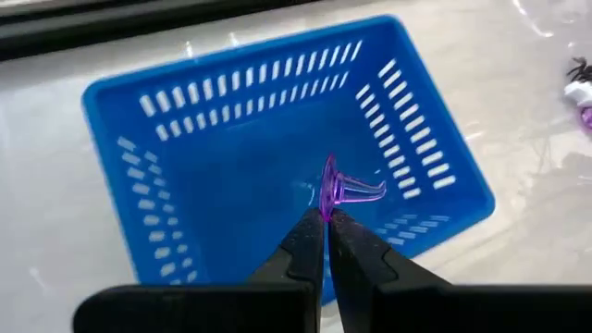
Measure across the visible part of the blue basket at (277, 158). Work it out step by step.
Physical span ≈ 15.4 cm
Opposite edges: (114, 200), (454, 122)
Span in pixels = √((454 − 114)² + (200 − 122)²) = 349 px
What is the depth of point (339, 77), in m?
0.184
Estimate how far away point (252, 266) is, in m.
0.164
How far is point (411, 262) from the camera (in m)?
0.067
